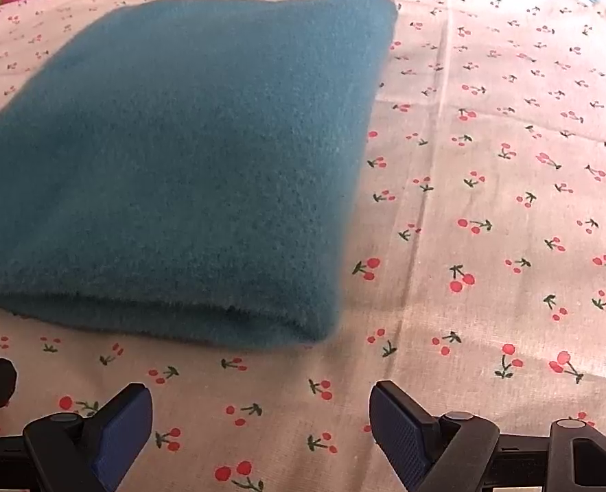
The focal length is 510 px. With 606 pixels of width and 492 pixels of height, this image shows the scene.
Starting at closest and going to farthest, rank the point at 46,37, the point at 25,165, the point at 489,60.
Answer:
the point at 25,165
the point at 489,60
the point at 46,37

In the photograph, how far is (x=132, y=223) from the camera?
0.206 meters

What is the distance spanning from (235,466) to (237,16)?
278 millimetres

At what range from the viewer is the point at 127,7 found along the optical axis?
34.8cm

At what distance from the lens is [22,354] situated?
0.205 meters

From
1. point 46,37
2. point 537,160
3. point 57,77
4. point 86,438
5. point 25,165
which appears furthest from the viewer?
point 46,37

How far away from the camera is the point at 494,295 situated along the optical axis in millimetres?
229

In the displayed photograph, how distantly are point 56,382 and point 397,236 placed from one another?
0.582 ft

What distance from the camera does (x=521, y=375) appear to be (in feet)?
0.677

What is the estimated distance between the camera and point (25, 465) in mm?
72

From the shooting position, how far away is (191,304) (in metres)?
0.198

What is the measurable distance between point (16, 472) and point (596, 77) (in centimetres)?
46.9

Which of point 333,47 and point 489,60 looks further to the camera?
point 489,60

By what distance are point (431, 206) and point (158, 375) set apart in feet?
0.541

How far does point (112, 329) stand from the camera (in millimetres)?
219

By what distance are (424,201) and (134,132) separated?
0.156m

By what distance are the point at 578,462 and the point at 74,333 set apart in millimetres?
214

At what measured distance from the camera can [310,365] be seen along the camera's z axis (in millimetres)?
219

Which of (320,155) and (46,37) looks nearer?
(320,155)

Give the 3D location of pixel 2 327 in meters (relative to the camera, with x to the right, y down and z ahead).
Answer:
(-0.144, 0.038, 0.214)

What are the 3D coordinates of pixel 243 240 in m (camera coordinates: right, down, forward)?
(-0.023, -0.002, 0.195)

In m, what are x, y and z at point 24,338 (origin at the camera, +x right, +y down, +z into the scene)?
(-0.130, 0.043, 0.212)

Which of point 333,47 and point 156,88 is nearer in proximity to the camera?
point 156,88
